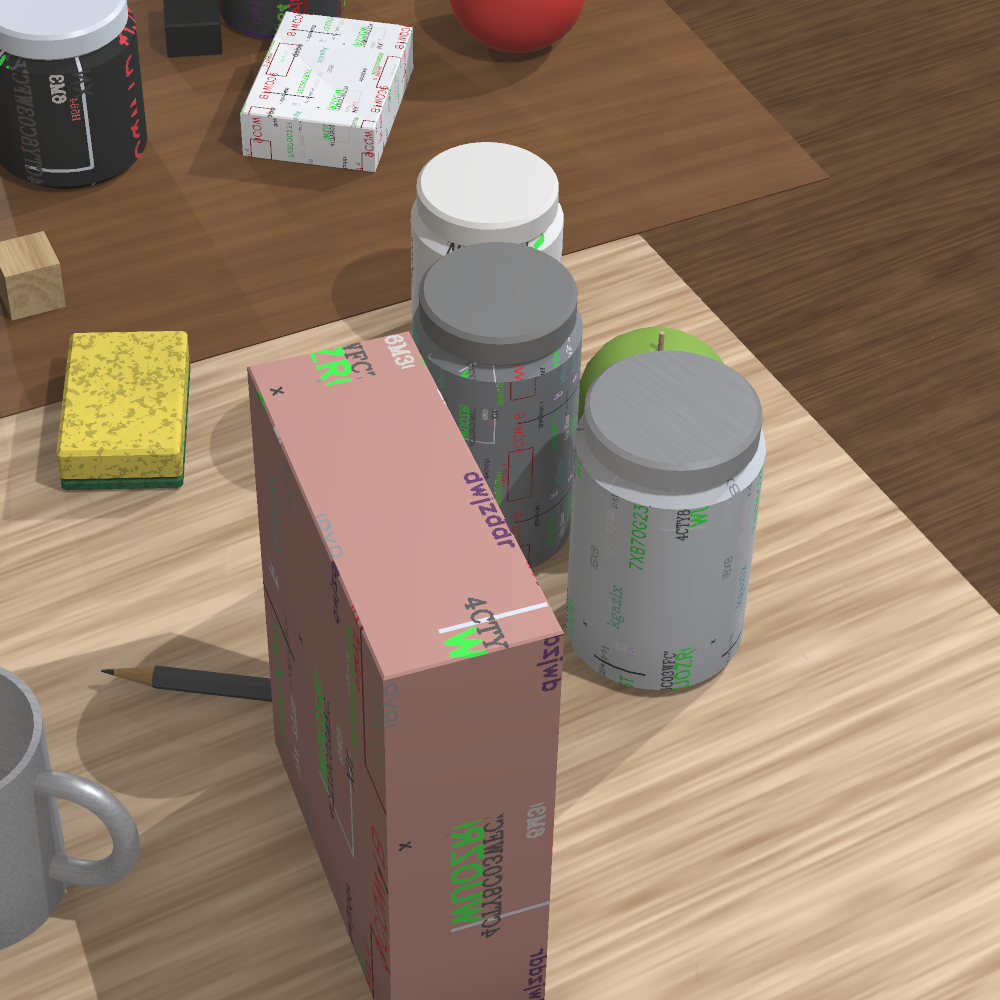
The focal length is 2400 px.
Query: How far back from the lens is the jar at (x=663, y=519)? Measure in centimetres.
Result: Close to 94.4 centimeters.
Query: How far back from the lens is the sponge at (x=124, y=411)? Measure in centimetres.
Result: Close to 110.5 centimeters.
Query: How far back from the lens is the block at (x=30, y=276)? Measure in centimetres.
Result: Close to 117.3 centimeters.
Query: How far back from the lens is the pencil at (x=198, y=681)? Measure in centimetres.
Result: Close to 101.0 centimeters.
Query: How far back from the lens is the spot at pixel (x=206, y=10)? Measure in centimetres.
Result: Close to 134.6 centimeters.
Query: How far back from the lens is the spot at pixel (x=146, y=862)? Measure in centimetres.
Result: Close to 95.4 centimeters.
Query: Identify the one closer to the camera: the spot at pixel (x=815, y=103) or the spot at pixel (x=70, y=902).
Result: The closer one is the spot at pixel (x=70, y=902).
